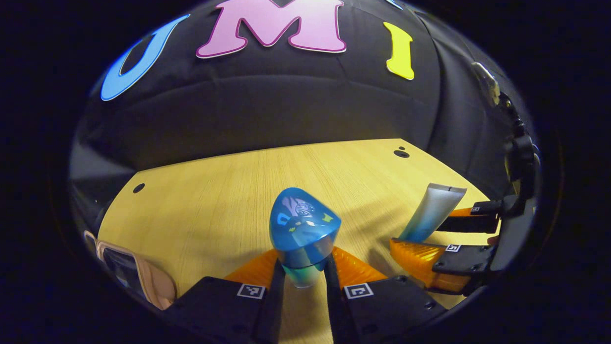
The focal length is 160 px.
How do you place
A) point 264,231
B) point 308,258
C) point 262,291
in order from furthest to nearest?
point 264,231 > point 308,258 > point 262,291

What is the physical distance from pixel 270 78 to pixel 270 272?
0.41 meters

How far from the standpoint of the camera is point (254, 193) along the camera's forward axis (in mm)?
310

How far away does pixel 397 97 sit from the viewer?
0.41m

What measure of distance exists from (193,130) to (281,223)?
43.3 cm

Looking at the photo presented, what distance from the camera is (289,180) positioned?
0.34m

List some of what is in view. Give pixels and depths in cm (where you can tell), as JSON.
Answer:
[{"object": "pink suitcase", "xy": [150, 281]}, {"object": "blue bottle", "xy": [305, 226], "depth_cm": 8.0}, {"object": "wooden table", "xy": [211, 202], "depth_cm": 28.2}, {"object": "white tube", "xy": [431, 209], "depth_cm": 11.4}, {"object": "black cloth wall", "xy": [286, 109], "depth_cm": 38.8}]

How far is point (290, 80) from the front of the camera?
330mm

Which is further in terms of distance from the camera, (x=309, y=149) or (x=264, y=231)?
(x=309, y=149)

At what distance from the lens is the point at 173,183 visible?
0.34m

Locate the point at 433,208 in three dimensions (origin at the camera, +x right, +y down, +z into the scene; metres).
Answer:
(0.123, 0.039, 0.113)

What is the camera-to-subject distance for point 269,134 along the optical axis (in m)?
0.44

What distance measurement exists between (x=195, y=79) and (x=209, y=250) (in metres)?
0.42

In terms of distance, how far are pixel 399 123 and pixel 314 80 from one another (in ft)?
1.19

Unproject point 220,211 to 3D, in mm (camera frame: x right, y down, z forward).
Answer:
(-162, 83, 262)

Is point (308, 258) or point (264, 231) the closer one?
point (308, 258)

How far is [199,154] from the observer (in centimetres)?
41.5

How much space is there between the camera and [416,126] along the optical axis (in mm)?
511
